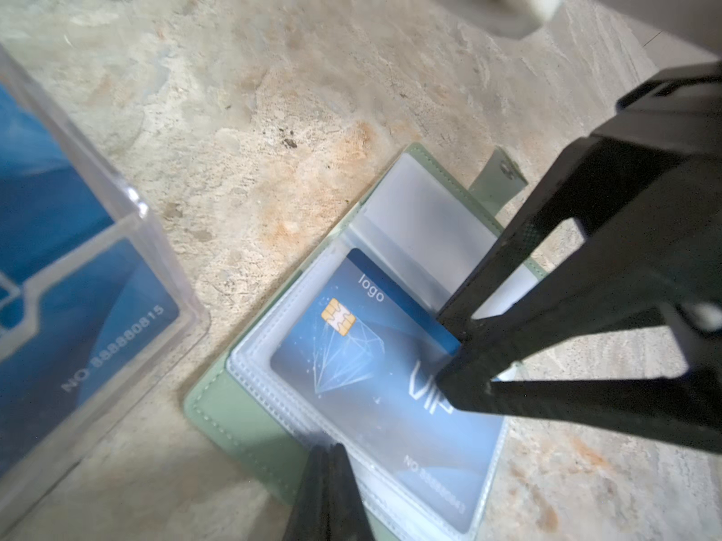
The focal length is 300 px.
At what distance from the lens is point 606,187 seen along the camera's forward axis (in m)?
0.104

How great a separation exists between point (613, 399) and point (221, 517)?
0.369 ft

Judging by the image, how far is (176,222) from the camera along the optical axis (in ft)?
0.334

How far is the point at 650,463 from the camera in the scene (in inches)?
6.91

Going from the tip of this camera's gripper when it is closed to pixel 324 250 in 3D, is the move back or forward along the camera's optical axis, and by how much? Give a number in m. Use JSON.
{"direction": "forward", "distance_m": 0.028}

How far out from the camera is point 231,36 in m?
0.146

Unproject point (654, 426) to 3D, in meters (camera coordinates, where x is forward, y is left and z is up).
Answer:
(0.084, -0.074, -0.037)

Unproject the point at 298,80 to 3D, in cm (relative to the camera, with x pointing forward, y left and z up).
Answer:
(15.6, 3.3, 8.9)

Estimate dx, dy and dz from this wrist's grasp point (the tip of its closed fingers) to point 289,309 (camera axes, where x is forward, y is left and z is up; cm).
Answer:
(1.0, 1.3, 4.3)

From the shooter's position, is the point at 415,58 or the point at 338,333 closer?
the point at 338,333

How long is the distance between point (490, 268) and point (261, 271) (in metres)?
0.084

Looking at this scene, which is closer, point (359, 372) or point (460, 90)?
point (359, 372)

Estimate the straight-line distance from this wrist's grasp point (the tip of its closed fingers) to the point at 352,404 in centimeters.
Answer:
1.8

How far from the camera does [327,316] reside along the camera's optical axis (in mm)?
104

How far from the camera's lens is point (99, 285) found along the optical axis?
0.059 m

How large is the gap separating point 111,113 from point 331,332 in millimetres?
111

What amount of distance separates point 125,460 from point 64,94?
0.118 meters

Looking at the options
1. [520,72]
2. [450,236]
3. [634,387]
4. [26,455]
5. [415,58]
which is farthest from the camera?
[520,72]

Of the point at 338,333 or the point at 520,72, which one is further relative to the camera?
the point at 520,72

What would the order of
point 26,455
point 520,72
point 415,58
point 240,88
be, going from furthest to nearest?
point 520,72 → point 415,58 → point 240,88 → point 26,455

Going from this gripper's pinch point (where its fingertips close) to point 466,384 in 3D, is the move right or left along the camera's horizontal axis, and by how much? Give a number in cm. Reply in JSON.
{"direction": "right", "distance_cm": 4.6}

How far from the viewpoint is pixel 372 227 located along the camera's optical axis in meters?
0.140

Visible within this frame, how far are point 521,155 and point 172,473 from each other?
0.845 ft

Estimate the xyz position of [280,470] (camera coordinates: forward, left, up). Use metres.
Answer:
(0.086, 0.024, -0.057)

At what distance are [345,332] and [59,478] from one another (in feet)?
0.279

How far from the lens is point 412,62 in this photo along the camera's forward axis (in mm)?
209

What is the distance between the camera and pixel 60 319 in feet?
0.181
